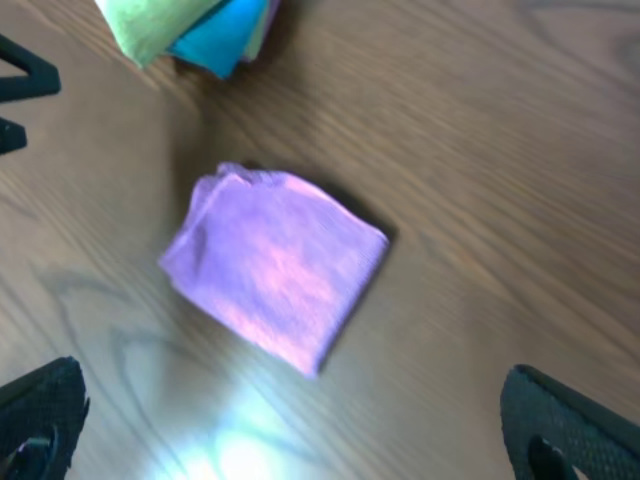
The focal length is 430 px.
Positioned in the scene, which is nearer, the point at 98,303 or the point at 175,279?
the point at 175,279

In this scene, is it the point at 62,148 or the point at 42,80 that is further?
the point at 62,148

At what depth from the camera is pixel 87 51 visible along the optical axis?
464 millimetres

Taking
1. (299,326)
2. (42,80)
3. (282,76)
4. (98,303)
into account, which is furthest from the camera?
(282,76)

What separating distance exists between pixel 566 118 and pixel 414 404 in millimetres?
271

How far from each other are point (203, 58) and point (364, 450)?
1.186 feet

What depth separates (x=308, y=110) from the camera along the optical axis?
41.1 cm

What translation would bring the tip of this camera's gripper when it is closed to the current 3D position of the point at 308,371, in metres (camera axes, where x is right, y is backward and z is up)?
(-0.002, -0.241, -0.067)

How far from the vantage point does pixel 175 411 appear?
35.5 cm

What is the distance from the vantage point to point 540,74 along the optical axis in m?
0.393

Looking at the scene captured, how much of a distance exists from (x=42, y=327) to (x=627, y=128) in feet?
1.783

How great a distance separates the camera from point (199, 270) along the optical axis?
345 millimetres

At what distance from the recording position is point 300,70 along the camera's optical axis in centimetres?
42.4

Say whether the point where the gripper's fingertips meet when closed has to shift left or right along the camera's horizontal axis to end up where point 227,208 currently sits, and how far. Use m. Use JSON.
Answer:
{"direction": "left", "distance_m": 0.067}

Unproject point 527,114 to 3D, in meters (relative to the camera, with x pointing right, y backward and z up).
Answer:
(0.178, -0.385, 0.109)

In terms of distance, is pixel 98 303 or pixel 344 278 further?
pixel 98 303

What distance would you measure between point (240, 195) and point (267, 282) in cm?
7.1

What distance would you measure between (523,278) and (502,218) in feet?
0.167

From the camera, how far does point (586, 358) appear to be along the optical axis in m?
0.331

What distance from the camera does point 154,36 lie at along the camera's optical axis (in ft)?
1.237

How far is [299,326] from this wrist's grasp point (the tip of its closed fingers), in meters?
0.240

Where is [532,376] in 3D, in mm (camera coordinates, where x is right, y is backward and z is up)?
(42, -89, -27)

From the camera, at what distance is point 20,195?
42.7cm

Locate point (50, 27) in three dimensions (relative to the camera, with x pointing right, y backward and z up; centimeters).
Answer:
(-31.7, -48.1, 25.0)

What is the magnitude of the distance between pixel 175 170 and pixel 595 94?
14.99 inches

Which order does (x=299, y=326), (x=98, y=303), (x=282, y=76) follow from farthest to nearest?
(x=282, y=76)
(x=98, y=303)
(x=299, y=326)

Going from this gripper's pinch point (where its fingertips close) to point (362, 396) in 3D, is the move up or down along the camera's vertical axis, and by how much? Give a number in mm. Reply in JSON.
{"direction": "down", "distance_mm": 88}
